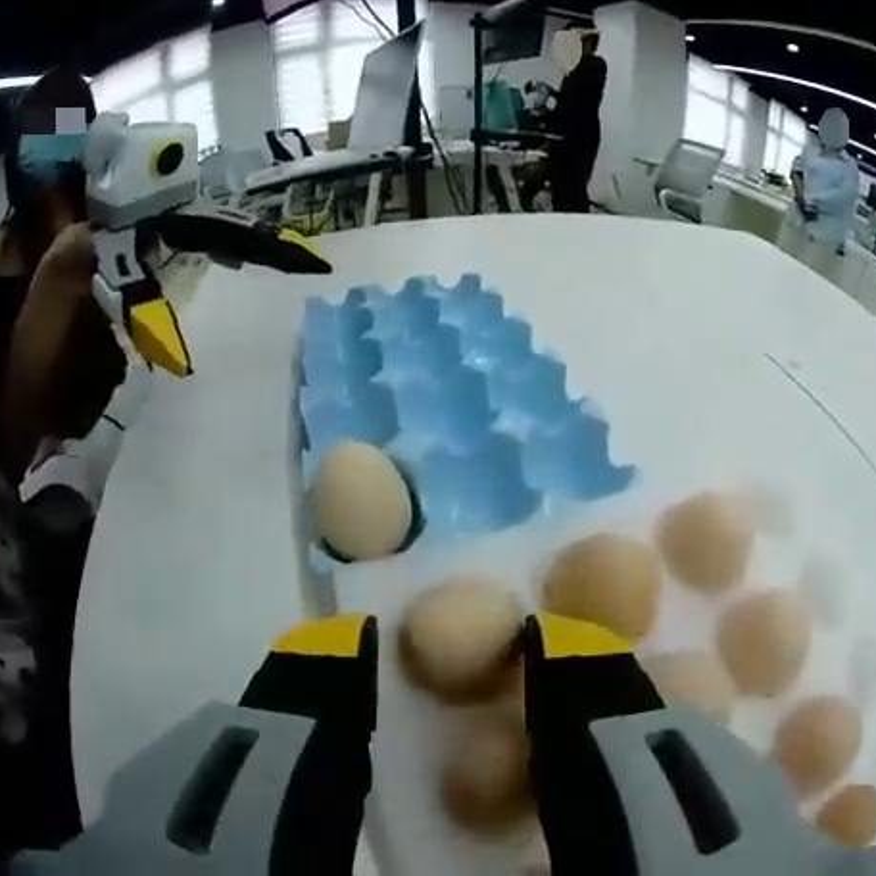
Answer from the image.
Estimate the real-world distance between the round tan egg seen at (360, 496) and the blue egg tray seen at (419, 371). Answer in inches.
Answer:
4.0 in
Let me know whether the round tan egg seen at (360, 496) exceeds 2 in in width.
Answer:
Nope
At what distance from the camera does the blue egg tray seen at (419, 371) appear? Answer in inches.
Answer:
8.9 in
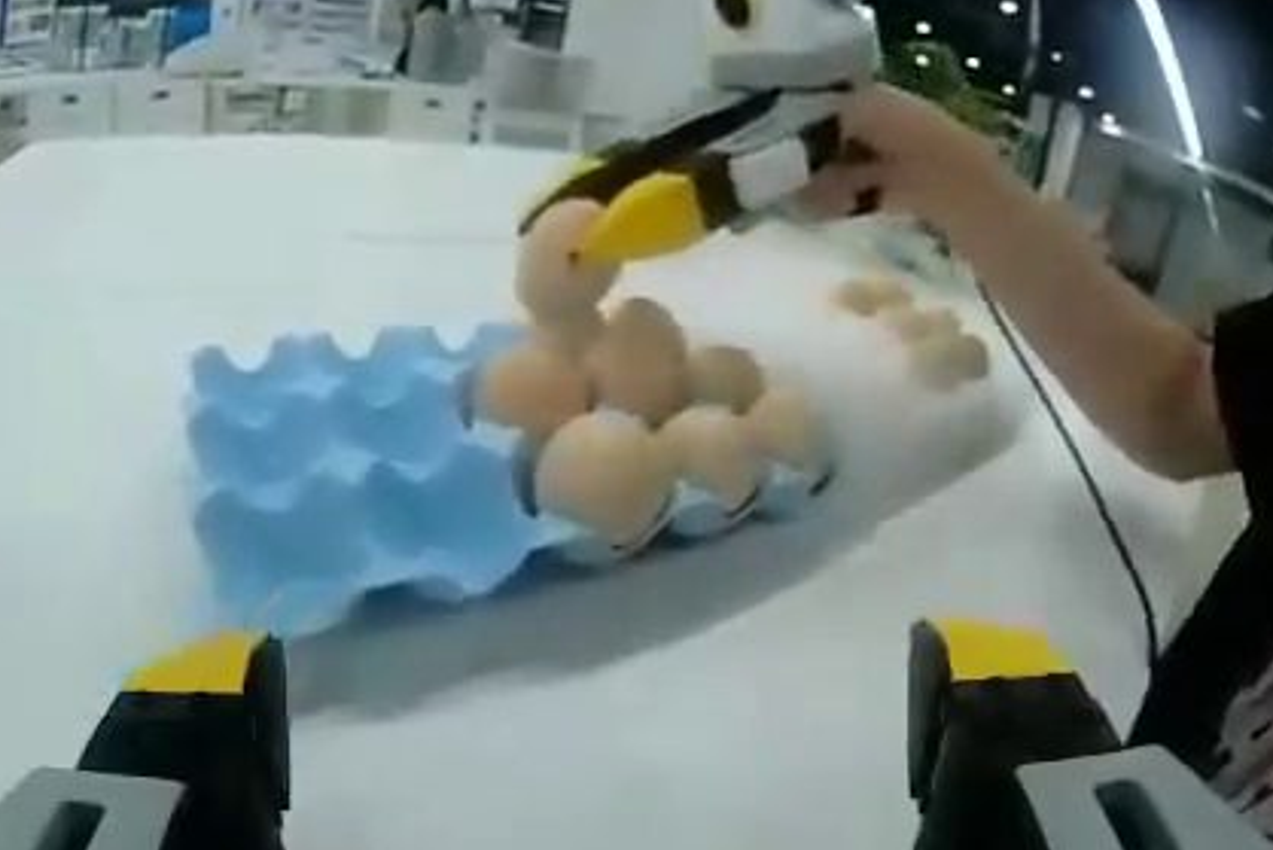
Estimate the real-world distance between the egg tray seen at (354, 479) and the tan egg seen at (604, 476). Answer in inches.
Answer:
2.8 in
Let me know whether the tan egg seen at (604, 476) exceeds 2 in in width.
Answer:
Nope
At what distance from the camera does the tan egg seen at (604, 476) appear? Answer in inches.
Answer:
7.2 in
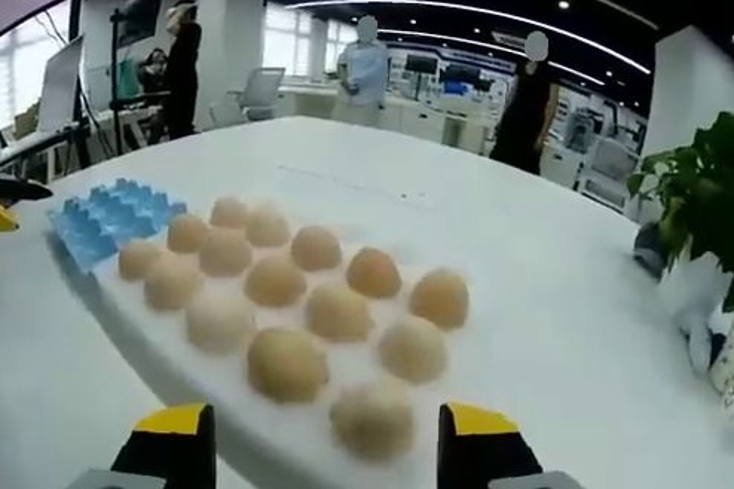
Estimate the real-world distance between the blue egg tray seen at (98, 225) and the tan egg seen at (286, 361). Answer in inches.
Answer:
11.0 in
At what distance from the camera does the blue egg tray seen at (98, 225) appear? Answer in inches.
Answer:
11.0 in
